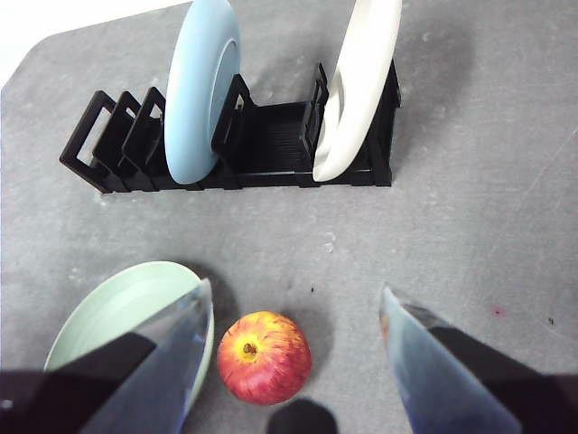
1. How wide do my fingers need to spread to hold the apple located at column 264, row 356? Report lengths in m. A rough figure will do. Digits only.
0.07
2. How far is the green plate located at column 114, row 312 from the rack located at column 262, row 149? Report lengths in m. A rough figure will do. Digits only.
0.25
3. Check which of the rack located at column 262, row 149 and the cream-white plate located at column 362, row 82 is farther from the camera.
rack
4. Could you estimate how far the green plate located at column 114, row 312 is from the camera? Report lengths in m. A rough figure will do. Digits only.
0.46
